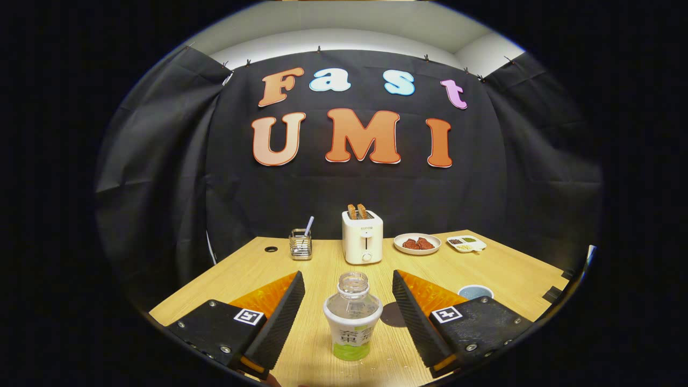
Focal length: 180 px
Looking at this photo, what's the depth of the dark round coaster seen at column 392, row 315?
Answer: 0.276 m
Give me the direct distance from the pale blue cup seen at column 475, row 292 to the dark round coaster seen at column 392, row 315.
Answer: 0.174 m
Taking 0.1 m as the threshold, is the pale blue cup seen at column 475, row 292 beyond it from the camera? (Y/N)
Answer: Y
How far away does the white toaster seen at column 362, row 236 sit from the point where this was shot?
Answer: 0.505 m
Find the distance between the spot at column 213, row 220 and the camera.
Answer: 0.744 m
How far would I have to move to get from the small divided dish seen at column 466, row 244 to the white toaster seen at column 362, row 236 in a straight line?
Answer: 0.468 m
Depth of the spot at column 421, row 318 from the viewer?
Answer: 0.067 m
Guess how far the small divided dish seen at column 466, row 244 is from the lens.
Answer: 0.596 m
